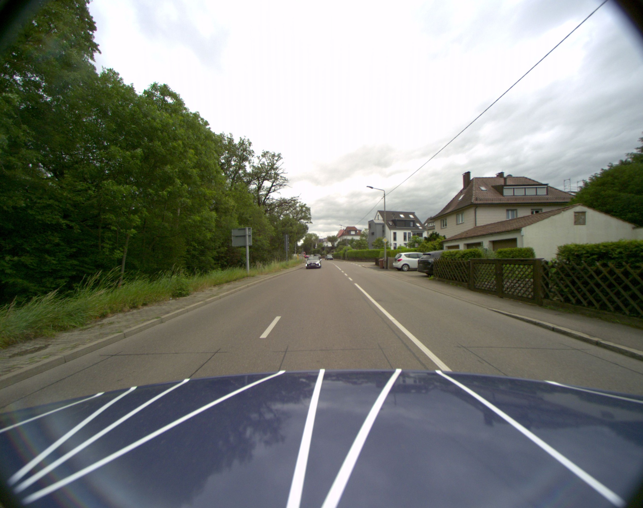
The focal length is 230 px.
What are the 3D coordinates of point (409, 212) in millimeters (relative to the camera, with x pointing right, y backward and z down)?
(25070, -65474, -12828)

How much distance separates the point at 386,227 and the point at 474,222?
36.3 meters

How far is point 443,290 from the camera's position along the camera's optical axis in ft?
31.8

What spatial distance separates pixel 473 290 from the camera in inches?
364

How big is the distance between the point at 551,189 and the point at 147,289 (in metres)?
37.9

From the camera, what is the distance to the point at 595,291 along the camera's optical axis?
501cm

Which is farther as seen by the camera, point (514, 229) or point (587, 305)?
point (514, 229)

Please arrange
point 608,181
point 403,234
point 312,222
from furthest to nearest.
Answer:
1. point 312,222
2. point 403,234
3. point 608,181

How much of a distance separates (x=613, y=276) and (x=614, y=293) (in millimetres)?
644

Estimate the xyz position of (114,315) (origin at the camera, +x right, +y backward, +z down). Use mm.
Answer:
(-5479, -5949, 1556)

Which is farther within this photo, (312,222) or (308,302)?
(312,222)

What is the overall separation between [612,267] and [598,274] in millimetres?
341

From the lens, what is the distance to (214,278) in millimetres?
11590

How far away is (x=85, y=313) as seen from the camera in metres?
5.13

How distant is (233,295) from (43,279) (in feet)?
20.3

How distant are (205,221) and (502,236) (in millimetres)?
17786

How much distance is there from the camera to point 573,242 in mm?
12711

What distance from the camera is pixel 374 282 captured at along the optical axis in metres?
12.6

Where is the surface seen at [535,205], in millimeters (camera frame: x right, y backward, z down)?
(22647, -24063, -5420)

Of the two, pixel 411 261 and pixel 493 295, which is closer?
pixel 493 295

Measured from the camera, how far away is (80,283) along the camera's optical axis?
9.80 metres

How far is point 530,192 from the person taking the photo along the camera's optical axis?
82.2 ft

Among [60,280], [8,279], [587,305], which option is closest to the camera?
[587,305]
